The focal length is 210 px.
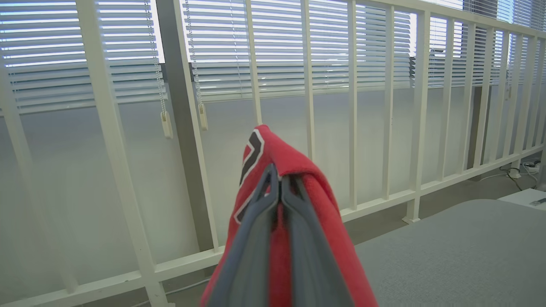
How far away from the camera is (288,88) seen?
76.2 cm

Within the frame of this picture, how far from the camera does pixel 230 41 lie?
658mm

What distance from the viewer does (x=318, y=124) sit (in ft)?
2.83

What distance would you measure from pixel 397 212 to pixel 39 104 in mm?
1491

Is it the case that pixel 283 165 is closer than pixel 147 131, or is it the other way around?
pixel 283 165

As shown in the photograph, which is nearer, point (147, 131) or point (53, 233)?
point (53, 233)

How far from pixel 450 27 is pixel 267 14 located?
91.9cm

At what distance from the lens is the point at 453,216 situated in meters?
0.54

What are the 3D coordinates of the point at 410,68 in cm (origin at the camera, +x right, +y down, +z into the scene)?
(64.7, -39.6, 95.7)

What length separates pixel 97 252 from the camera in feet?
2.47

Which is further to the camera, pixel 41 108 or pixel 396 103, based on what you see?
pixel 396 103

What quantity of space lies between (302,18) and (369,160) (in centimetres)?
67.9

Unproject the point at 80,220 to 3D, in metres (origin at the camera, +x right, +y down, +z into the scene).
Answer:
(-0.684, 0.243, 0.718)

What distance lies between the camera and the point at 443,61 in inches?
39.91

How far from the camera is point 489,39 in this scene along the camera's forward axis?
1070mm

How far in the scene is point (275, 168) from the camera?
0.09m

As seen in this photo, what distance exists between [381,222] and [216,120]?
0.92 m
